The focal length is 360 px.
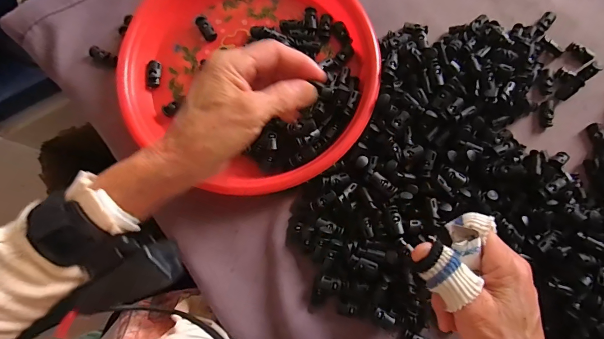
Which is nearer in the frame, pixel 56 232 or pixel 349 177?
pixel 56 232

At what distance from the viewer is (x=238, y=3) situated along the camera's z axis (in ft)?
1.34

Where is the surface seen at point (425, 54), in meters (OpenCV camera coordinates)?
(0.127, -0.118, 0.349)

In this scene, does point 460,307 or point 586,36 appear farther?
point 586,36

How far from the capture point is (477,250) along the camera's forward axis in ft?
0.76

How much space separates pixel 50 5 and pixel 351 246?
41.1cm

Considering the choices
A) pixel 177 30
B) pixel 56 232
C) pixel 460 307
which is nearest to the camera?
pixel 460 307

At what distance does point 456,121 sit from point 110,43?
0.38 meters

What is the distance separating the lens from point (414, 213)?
325 mm

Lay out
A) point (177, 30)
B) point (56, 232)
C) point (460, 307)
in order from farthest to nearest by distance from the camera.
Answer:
1. point (177, 30)
2. point (56, 232)
3. point (460, 307)

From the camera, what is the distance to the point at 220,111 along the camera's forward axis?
0.24 metres

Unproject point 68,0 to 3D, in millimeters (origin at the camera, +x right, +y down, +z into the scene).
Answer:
(-253, -186, 418)

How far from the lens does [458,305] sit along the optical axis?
216 mm

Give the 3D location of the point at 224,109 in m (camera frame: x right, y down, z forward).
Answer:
(-0.049, -0.039, 0.238)

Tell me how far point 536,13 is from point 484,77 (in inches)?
4.68

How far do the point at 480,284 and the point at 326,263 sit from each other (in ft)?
0.48

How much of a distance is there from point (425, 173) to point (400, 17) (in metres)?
0.19

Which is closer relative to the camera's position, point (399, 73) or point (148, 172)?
point (148, 172)

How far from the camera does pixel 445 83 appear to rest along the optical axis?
0.34m

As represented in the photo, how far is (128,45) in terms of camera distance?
0.38 metres

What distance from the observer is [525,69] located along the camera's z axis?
34.9cm

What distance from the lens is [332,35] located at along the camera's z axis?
1.272 ft

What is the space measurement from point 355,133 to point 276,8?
17.7 cm
